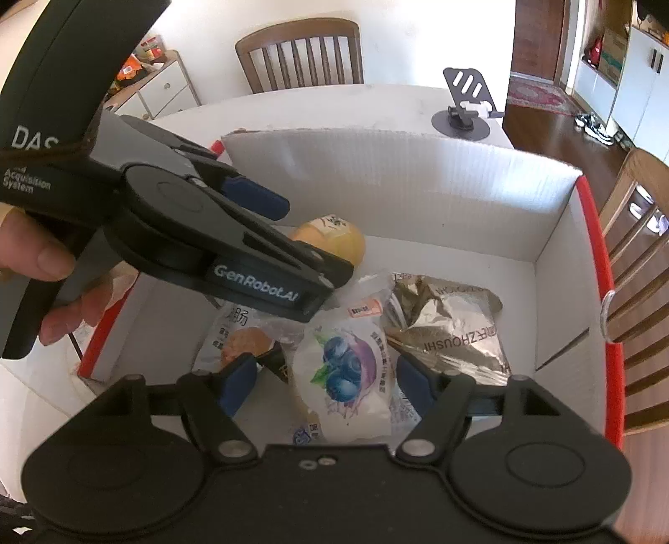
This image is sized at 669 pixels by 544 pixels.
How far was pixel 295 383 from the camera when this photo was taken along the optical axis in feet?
0.50

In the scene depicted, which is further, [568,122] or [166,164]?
[568,122]

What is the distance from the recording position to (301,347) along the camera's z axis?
157 millimetres

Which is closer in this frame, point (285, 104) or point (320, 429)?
point (320, 429)

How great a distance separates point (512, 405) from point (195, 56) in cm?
143.3

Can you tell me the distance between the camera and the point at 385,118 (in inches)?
15.35

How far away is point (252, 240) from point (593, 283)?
0.572 ft

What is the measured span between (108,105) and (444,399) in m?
1.25

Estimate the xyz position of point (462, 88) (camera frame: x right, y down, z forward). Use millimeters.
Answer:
(168, -246, 303)

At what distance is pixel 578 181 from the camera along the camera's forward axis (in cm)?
15.0

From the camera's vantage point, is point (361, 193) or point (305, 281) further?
point (361, 193)

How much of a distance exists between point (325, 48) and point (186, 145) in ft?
3.49

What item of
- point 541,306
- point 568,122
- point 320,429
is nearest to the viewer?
point 320,429

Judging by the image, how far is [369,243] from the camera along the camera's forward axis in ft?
0.92

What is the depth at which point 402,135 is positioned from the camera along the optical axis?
187 millimetres

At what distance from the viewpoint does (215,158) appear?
179 millimetres

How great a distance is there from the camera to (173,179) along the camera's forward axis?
101 mm

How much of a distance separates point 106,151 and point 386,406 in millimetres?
163

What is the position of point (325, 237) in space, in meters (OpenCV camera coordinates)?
(-0.001, -0.033, 0.209)

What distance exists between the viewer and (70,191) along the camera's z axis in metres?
0.07

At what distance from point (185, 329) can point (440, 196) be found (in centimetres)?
22.3

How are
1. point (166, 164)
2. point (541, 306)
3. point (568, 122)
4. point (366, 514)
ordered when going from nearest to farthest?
point (366, 514) → point (166, 164) → point (541, 306) → point (568, 122)

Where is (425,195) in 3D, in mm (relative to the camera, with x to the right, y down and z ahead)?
(75, -70, 223)
